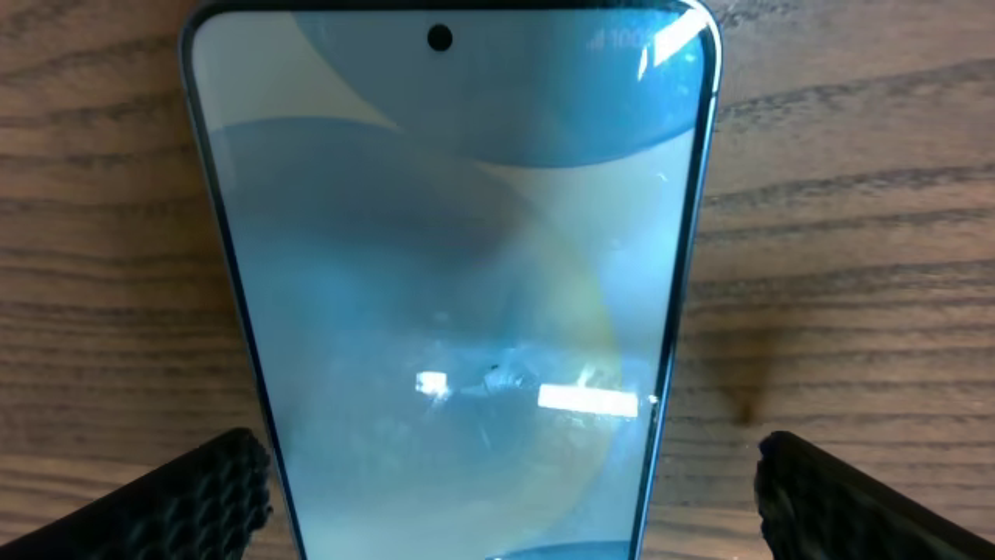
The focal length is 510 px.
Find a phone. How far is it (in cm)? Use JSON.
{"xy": [454, 147], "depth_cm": 7.0}
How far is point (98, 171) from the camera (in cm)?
8.5
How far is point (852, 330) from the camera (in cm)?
9.2
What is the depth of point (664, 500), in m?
0.111
